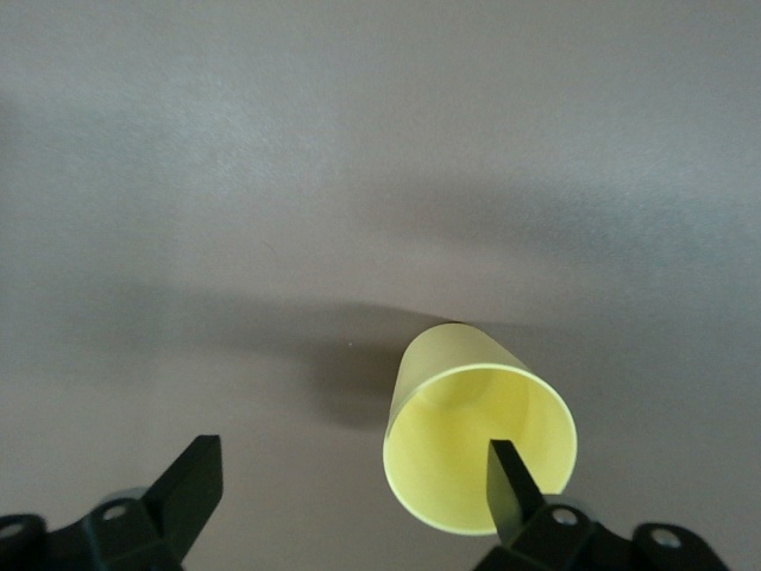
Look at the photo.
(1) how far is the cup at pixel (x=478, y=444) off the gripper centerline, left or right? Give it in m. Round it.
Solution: Estimate: 0.06 meters to the right.
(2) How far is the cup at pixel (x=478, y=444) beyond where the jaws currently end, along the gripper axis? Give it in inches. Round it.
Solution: About 3 inches, forward only.
